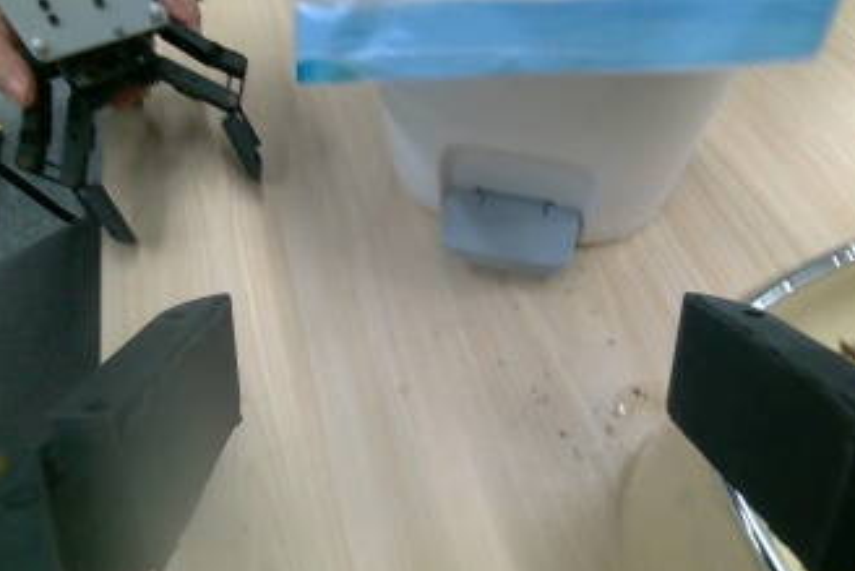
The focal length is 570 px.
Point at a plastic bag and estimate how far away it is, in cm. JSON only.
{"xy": [387, 27], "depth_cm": 16.8}
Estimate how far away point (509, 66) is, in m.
0.161
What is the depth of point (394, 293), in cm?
30.7
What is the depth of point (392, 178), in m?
0.349
